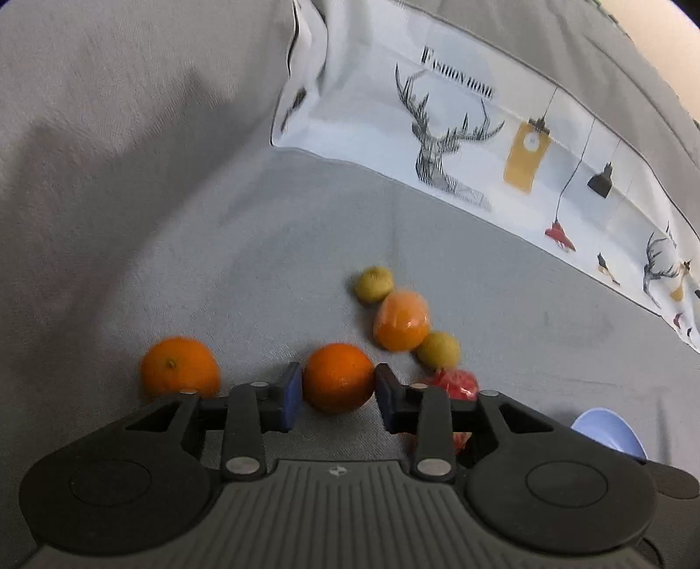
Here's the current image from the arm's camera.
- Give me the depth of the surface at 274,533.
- That's 4.2 cm.
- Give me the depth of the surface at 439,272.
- That's 28.0 cm.
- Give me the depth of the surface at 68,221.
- That's 6.9 cm.
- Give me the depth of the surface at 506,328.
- That's 26.6 cm.
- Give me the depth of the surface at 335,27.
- That's 32.5 cm.
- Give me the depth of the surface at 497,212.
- That's 42.1 cm.
